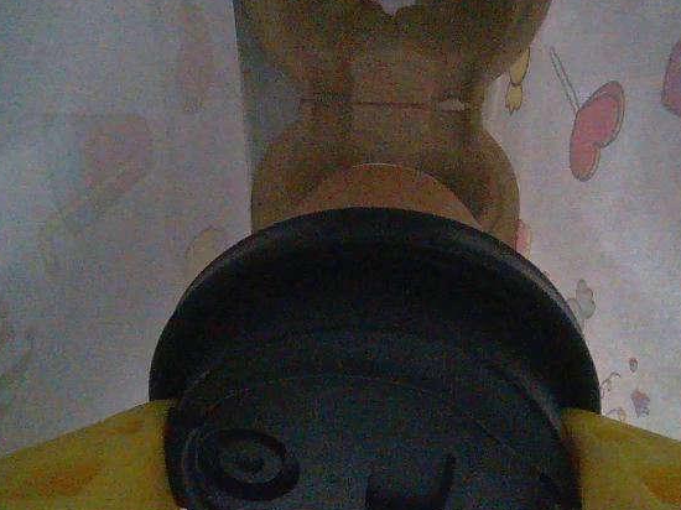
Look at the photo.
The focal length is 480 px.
Q: How far does the black lid at <375, 371> sit from the brown cup carrier at <388, 37> in centimeters? Roughly is fine.
A: around 15 cm
Q: How far is the spot at <573, 68> from where the picture was taken in centimeters? Roughly is fine.
A: around 16 cm
Q: From this vantage point, how far off is the black lid at <375, 371> in centimeters? Roughly is fine.
A: around 7 cm
Q: Estimate the distance from the camera to the brown cup carrier at <388, 37>. Measure in centimeters. Roughly is fine.
A: around 18 cm
Q: Estimate the real-world distance between the spot at <162, 393> and the spot at <573, 68>. Measure in centimeters. Roughly is fine.
A: around 16 cm
